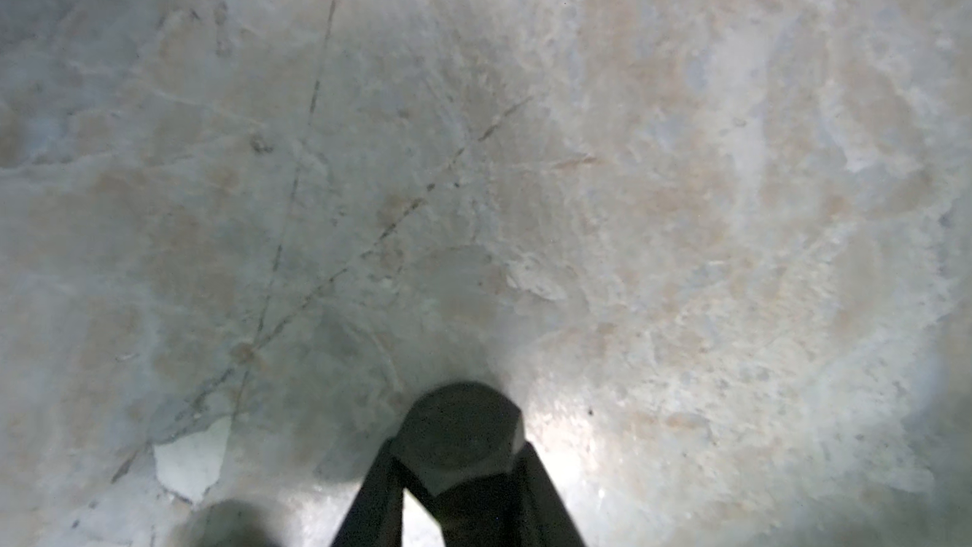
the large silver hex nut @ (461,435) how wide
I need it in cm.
Around 2.7cm
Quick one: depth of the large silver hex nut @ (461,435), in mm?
Around 84mm
